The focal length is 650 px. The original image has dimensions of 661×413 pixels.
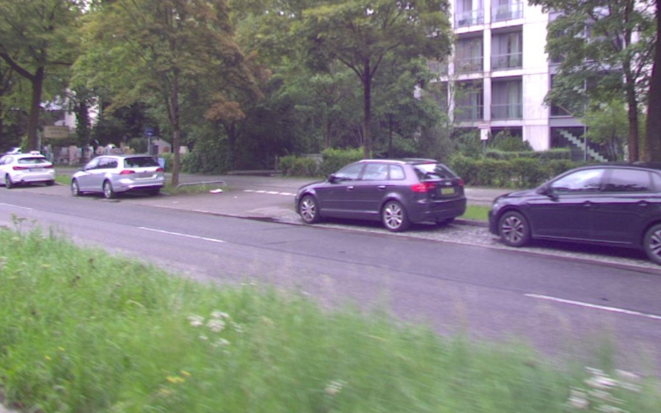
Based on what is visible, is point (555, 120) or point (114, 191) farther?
point (555, 120)

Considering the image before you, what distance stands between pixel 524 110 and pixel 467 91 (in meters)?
5.53

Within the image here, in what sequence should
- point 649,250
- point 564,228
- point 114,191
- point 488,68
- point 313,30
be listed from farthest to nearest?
point 488,68 > point 114,191 > point 313,30 > point 564,228 > point 649,250

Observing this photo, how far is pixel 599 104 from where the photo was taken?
21.6m

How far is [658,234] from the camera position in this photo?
8898 millimetres

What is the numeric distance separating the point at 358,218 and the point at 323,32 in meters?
4.78

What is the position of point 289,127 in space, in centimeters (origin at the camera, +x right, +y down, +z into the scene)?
(-253, -481, 4074)

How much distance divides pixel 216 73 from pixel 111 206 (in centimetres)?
1029

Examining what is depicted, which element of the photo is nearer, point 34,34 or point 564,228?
point 564,228

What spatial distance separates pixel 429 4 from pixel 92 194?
13381 mm

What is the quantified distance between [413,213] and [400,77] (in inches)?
838

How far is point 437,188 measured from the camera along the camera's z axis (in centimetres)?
1260

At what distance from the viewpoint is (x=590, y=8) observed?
759 inches

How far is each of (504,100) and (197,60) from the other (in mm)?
23220

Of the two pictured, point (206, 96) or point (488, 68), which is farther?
point (488, 68)

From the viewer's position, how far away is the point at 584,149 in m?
35.7

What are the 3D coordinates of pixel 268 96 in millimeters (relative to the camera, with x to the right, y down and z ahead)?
(-3136, -5528, 33745)

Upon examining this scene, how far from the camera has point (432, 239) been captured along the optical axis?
1184 centimetres

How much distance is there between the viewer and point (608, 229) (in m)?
9.40

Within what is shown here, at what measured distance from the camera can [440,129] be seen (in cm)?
3816

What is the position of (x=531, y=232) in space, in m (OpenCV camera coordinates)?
(3.31, 0.42, 10.41)

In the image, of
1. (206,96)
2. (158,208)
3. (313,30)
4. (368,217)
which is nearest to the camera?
(368,217)

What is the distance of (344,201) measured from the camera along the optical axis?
13705 mm
